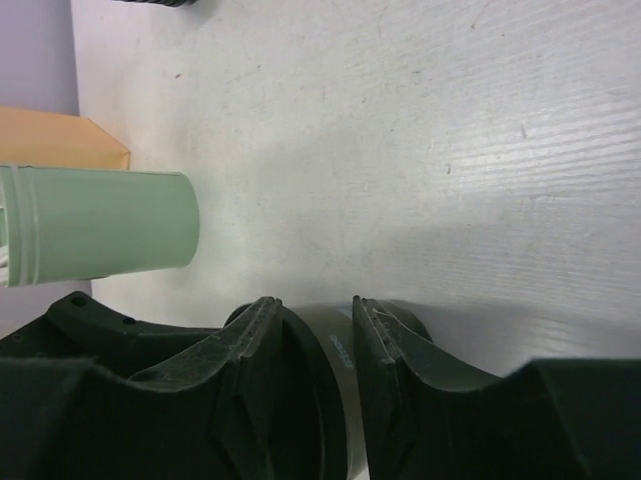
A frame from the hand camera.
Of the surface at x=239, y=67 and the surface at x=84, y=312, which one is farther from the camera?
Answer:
the surface at x=239, y=67
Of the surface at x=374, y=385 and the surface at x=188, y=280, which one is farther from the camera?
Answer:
the surface at x=188, y=280
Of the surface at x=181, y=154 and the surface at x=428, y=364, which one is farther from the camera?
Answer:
the surface at x=181, y=154
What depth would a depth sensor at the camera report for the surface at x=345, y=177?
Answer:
253 millimetres
